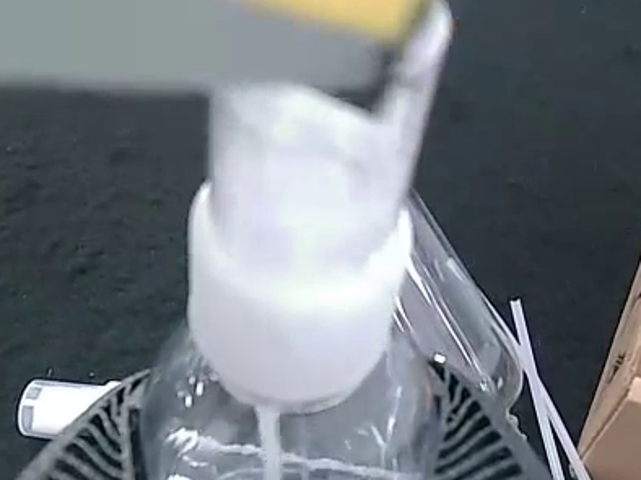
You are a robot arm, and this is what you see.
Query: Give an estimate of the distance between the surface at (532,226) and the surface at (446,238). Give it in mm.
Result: Around 35 mm.
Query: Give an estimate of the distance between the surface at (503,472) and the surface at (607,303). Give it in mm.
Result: Around 188 mm.
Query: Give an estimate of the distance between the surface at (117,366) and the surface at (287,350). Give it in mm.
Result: Around 170 mm.
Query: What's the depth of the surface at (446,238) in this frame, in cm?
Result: The surface at (446,238) sits about 28.0 cm away.
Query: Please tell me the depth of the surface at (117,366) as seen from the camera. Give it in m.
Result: I'd estimate 0.242 m.
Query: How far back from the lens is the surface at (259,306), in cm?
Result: 8.3 cm or so.
